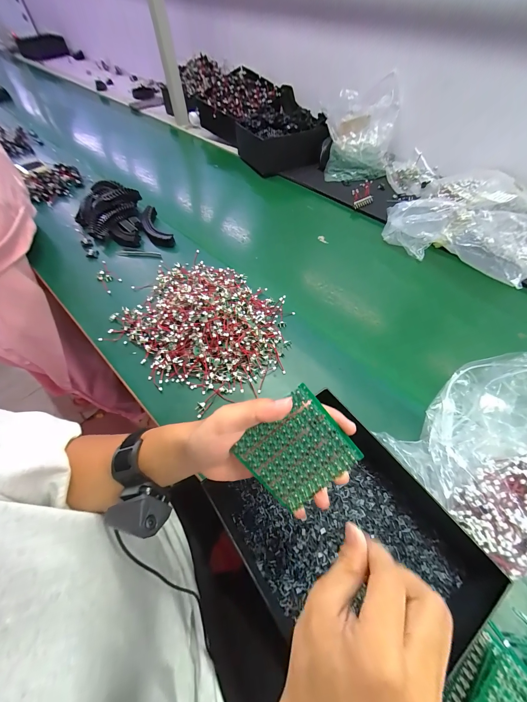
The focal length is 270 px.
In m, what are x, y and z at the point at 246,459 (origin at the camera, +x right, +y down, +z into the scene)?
(-0.014, 0.091, 0.224)

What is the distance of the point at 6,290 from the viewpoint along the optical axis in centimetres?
53.3

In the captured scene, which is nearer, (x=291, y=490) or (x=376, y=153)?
(x=291, y=490)

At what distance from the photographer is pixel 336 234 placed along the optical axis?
34.29 inches

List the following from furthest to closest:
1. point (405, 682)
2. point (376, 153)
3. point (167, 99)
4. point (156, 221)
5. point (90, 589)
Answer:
1. point (167, 99)
2. point (376, 153)
3. point (156, 221)
4. point (90, 589)
5. point (405, 682)

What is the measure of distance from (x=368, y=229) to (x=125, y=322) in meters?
0.699

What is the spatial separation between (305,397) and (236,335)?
236 mm

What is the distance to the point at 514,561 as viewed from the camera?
0.262m

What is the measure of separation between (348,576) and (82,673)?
23.3 cm

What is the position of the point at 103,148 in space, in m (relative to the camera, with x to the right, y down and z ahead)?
(-0.859, -1.092, 1.431)

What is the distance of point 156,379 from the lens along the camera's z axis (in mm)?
437

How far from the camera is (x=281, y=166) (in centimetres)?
84.4

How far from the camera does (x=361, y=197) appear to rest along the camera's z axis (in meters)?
0.731

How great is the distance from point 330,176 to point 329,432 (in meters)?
0.867

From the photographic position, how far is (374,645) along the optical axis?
14.4 centimetres

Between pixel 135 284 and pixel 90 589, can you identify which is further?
pixel 135 284

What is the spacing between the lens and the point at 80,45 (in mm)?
1680

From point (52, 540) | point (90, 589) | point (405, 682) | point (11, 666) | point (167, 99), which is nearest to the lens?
point (405, 682)

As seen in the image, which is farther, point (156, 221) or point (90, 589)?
point (156, 221)

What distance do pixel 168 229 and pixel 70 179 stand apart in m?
0.394

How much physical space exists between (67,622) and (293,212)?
1001 millimetres

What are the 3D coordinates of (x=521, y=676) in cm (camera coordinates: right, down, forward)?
(22.4, 28.4, 23.2)

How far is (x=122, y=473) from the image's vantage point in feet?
0.842
